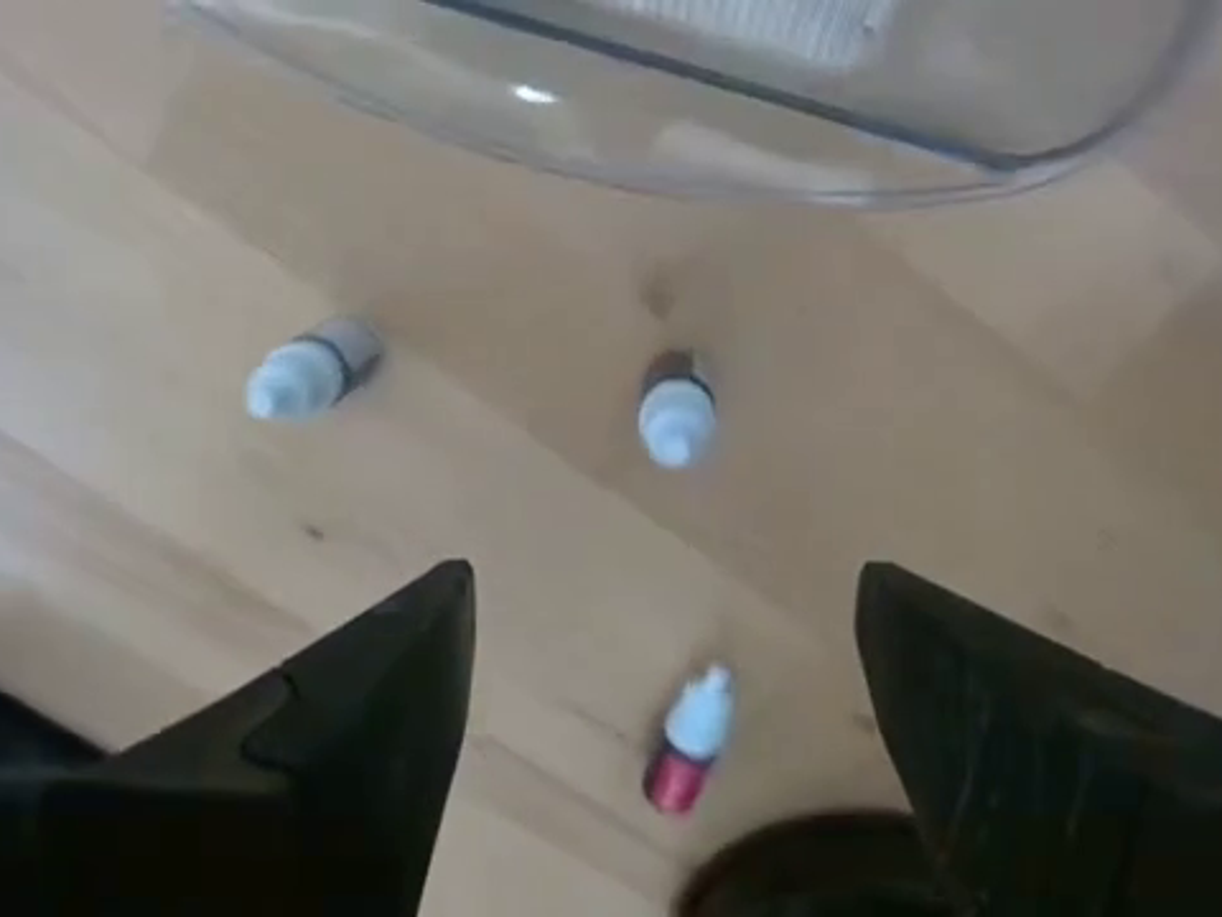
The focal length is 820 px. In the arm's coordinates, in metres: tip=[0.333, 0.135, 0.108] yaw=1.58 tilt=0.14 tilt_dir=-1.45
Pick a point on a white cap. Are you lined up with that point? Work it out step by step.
White cap: at (678, 406)
Spot straight below the gripper: (702, 415)
Gap right in the picture ≈ -0.005 m
Gap up in the picture ≈ 0.002 m
Picture right, in the arm's axes = (cos(yaw), sin(yaw)) = (cos(1.58), sin(1.58)) = (-0.009, 1.000)
Picture up, in the arm's axes = (-sin(yaw), cos(yaw)) = (-1.000, -0.009)
Move = gap right × picture right + gap up × picture up = -0.005 × (-0.009, 1.000) + 0.002 × (-1.000, -0.009) = (-0.002, -0.005) m
Target = tip + move = (0.333, 0.135) + (-0.002, -0.005) = (0.331, 0.130) m
Length of the move = √((-0.002)² + (-0.005)²) = 0.005 m
Lined up (within 0.02 m)? 0.005 < 0.02, so yes
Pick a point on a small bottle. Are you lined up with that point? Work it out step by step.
Small bottle: at (316, 368)
Spot straight below the gripper: (702, 415)
Gap right in the picture ≈ -0.087 m
Gap up in the picture ≈ 0.006 m
Picture right, in the arm's axes = (cos(yaw), sin(yaw)) = (cos(1.58), sin(1.58)) = (-0.009, 1.000)
Picture up, in the arm's axes = (-sin(yaw), cos(yaw)) = (-1.000, -0.009)
Move = gap right × picture right + gap up × picture up = -0.087 × (-0.009, 1.000) + 0.006 × (-1.000, -0.009) = (-0.005, -0.087) m
Target = tip + move = (0.333, 0.135) + (-0.005, -0.087) = (0.328, 0.048) m
Length of the move = √((-0.005)² + (-0.087)²) = 0.087 m
Lined up (within 0.02 m)? 0.087 ≥ 0.02, so no
